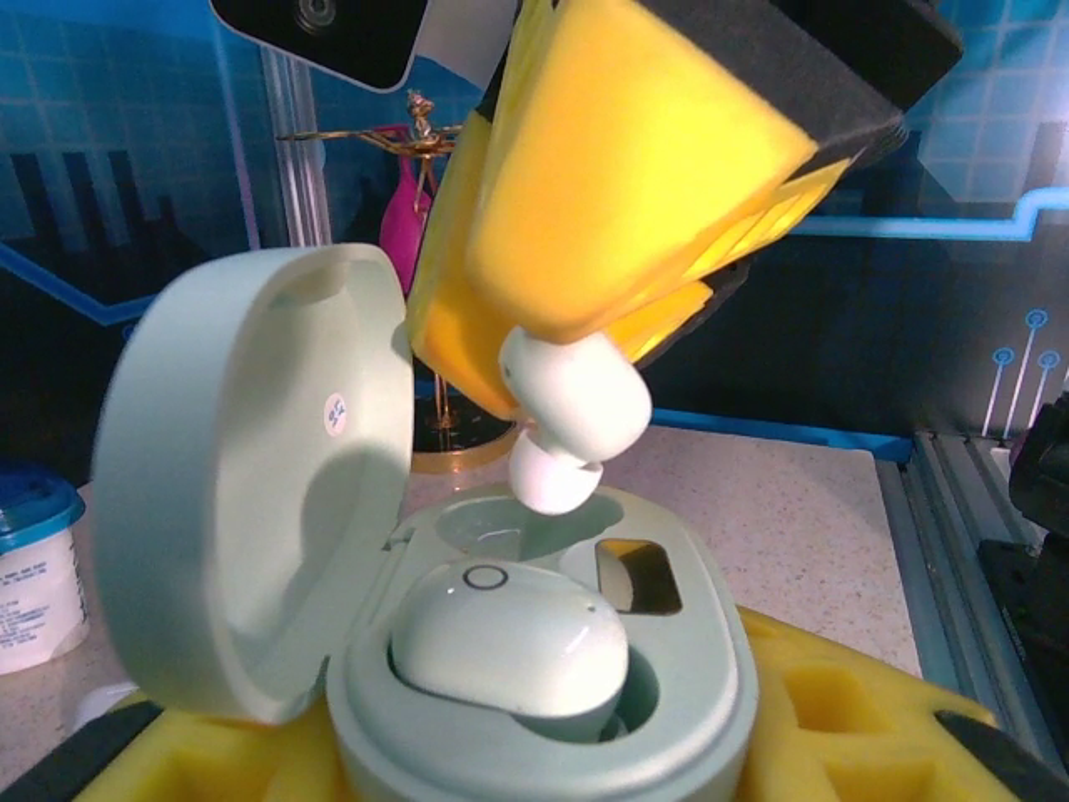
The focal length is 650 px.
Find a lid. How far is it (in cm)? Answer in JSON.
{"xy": [254, 455], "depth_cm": 6.0}
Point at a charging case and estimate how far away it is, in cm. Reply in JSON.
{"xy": [258, 563], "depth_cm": 6.1}
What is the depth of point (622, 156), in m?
0.068
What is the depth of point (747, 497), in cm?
56.1
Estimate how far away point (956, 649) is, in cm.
40.7
